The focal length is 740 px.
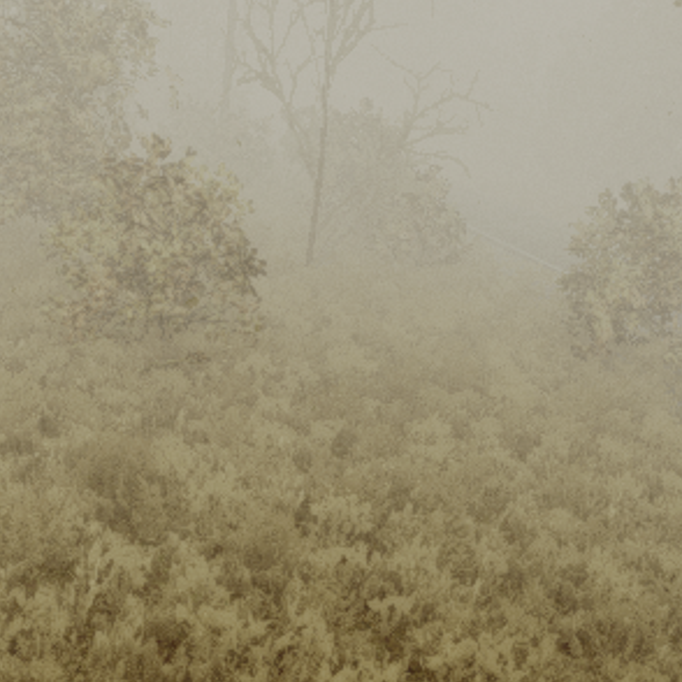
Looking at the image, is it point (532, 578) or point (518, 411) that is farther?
point (518, 411)

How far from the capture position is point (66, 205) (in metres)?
12.3

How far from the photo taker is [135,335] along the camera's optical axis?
32.7ft

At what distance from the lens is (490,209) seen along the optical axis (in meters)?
30.4

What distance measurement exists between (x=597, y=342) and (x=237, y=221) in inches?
264

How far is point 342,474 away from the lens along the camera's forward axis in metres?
7.97

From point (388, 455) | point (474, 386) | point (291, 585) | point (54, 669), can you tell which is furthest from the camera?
point (474, 386)

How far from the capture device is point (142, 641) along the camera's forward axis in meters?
5.16

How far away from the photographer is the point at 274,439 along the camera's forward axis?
7.86 meters

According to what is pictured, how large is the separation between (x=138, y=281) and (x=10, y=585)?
205 inches

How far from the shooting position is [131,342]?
32.9 ft

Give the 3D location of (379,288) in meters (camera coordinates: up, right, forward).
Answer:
(1.00, 0.84, 15.05)

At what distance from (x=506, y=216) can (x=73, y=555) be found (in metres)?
25.8

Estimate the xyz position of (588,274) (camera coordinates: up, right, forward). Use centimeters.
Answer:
(116, 449, 1313)

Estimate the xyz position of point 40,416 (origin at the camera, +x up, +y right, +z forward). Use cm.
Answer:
(-78, -291, 759)

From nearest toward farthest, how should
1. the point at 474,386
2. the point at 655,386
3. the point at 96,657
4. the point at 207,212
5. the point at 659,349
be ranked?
the point at 96,657 < the point at 207,212 < the point at 474,386 < the point at 655,386 < the point at 659,349

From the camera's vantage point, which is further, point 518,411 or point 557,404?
point 557,404

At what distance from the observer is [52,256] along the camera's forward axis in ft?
40.1

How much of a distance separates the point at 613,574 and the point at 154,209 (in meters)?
6.93

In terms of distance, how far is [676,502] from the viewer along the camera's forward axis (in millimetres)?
7269

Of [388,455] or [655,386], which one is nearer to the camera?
[388,455]

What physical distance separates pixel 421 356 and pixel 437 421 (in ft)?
7.87

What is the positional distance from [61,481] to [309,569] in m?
2.24
